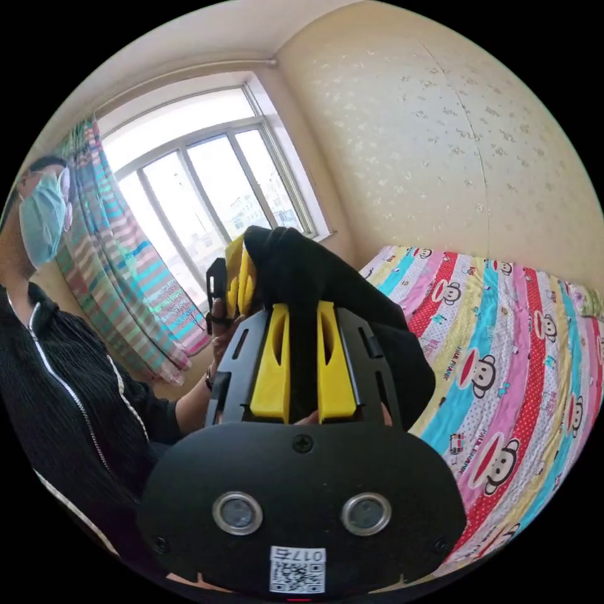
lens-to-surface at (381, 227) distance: 159 cm
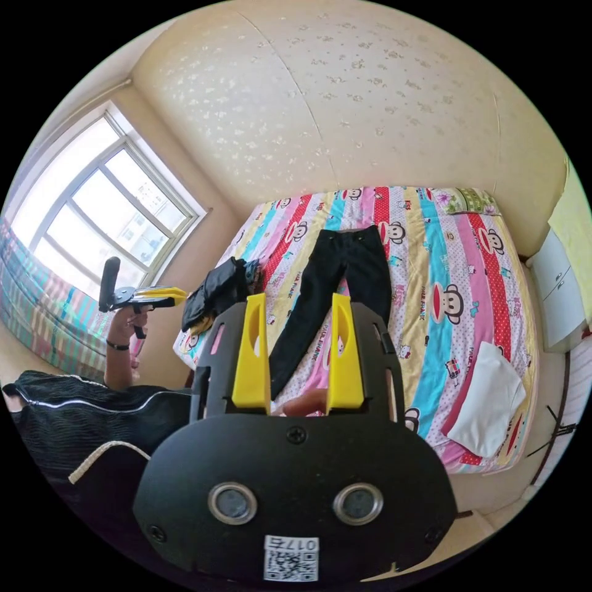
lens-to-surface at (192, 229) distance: 166 cm
